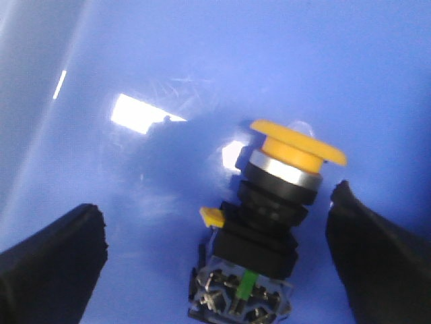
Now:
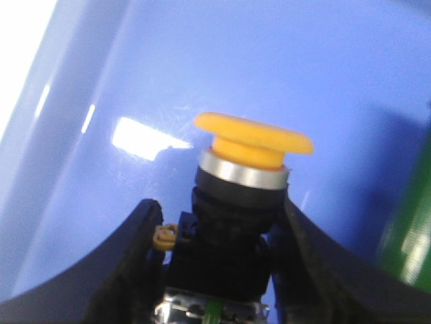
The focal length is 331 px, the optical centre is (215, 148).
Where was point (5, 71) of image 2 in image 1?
out of view
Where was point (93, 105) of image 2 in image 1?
[64, 71]
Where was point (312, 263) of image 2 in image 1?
on the gripper
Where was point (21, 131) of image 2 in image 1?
out of view
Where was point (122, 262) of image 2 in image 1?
on the gripper
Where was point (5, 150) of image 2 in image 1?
out of view
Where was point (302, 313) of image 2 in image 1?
on the gripper
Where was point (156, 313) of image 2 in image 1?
on the gripper
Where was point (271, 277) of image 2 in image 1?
on the gripper
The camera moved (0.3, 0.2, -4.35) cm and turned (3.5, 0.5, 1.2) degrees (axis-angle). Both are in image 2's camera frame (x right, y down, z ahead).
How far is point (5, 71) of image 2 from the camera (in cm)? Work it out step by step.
In image 1: out of view, so can't triangulate
Estimated depth ≈ 18.6 cm
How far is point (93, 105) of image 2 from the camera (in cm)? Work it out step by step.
In image 1: (64, 71)
Lens distortion: small
Without the rotation = (64, 71) rotated by (-3.5, -0.5, -1.2) degrees = (61, 95)
Parallax in x = 61 - 93 = -32 px
Pixels from centre = 61 - 215 = -154 px
Depth = (focal length × move right - pixels from centre × move ahead) / parallax = (331 × 0.3 - (-154) × (-4.35)) / (-32) = (99.3 - 669.9) / (-32) = -570.6 / (-32) = 17.8 cm
